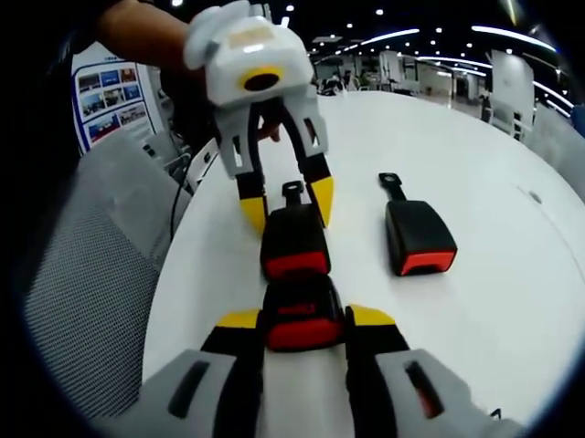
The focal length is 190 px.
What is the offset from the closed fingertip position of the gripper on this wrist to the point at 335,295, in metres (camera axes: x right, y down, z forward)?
(0.018, -0.016, -0.009)

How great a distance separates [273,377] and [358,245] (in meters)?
0.126

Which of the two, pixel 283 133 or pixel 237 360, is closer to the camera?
pixel 237 360

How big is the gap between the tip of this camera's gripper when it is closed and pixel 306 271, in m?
0.029

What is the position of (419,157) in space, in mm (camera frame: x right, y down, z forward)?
(206, -115, 274)

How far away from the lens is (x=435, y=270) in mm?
121

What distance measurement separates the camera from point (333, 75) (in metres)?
4.520

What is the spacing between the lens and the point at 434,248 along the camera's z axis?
0.366 ft

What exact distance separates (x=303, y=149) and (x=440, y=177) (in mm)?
211

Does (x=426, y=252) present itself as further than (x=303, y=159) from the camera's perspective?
No

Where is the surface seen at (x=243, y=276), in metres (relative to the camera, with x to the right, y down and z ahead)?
(-0.049, 0.046, 0.160)

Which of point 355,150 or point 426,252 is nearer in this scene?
point 426,252

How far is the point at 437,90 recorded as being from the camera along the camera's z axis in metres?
3.445

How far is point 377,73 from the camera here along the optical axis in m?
3.923

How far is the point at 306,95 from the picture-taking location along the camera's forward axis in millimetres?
144

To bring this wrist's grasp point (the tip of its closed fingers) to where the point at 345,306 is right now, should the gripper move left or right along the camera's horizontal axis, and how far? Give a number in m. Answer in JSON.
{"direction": "right", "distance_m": 0.028}

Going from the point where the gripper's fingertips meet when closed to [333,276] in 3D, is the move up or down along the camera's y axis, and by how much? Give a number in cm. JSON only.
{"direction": "up", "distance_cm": 2.0}

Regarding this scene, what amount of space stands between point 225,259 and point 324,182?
0.120 meters

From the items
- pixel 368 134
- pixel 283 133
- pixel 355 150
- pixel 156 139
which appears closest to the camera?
pixel 355 150

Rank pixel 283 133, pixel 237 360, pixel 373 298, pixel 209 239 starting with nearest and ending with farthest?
1. pixel 237 360
2. pixel 373 298
3. pixel 209 239
4. pixel 283 133

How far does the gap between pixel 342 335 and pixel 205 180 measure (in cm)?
35.4

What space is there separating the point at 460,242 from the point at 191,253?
28.5 cm

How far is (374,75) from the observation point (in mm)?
3963

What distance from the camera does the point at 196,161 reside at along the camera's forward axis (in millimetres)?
610

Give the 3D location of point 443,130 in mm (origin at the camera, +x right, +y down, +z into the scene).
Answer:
(411, -266, 389)

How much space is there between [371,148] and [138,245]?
406mm

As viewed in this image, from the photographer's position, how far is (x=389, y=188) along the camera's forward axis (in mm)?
211
